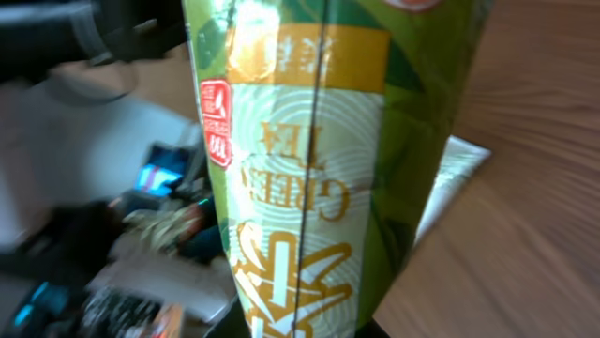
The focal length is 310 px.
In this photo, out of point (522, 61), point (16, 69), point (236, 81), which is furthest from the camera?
point (522, 61)

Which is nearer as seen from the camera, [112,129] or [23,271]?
[23,271]

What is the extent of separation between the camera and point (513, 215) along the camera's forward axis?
12.33 inches

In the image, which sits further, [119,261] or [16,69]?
[119,261]

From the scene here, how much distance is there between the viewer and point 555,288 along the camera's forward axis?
0.261 metres

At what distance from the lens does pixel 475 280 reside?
32.2 cm

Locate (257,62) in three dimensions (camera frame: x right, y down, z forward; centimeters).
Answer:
(-0.8, -2.0, 5.8)

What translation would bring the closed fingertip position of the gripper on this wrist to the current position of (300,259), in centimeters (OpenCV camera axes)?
(0.1, -1.6, -3.1)

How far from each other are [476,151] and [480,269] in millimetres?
141

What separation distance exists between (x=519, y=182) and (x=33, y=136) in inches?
20.73

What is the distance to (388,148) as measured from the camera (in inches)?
2.41

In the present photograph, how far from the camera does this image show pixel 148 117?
7.621ft

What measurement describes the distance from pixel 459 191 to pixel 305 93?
38.3cm

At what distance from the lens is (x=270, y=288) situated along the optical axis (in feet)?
0.214

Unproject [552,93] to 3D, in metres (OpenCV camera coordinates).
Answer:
(0.275, -0.080, 0.324)

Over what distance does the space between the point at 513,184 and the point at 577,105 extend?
95 millimetres

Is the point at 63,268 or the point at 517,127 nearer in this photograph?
the point at 517,127

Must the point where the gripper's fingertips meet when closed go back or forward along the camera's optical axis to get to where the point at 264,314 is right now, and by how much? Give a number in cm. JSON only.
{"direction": "back", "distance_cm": 3.3}

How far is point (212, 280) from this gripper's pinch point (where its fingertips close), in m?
0.419

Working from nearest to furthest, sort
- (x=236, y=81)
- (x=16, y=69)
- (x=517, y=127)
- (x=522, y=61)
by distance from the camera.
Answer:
(x=236, y=81) → (x=16, y=69) → (x=517, y=127) → (x=522, y=61)

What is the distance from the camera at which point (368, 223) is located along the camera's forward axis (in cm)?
6.4

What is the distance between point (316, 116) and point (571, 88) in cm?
38.3

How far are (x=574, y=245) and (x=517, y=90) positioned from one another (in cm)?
19.1

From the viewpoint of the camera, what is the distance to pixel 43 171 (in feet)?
1.157

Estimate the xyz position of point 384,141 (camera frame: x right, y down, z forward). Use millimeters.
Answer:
(17, -5, 61)

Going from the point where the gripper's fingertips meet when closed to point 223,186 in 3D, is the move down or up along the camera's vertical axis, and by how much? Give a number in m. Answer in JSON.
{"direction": "up", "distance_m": 0.031}

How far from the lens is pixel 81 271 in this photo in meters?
0.379
